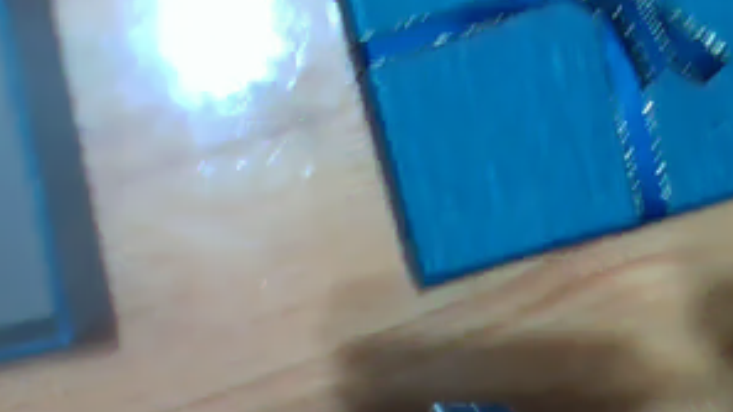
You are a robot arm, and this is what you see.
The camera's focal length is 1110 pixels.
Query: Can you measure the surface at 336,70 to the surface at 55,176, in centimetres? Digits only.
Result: 10.0
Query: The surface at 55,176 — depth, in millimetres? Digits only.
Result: 320
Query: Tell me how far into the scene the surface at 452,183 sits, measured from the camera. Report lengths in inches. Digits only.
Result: 13.3
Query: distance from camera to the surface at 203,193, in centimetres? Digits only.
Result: 36.5
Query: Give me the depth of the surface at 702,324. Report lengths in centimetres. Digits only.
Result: 37.8
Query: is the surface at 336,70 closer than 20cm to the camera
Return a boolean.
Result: False
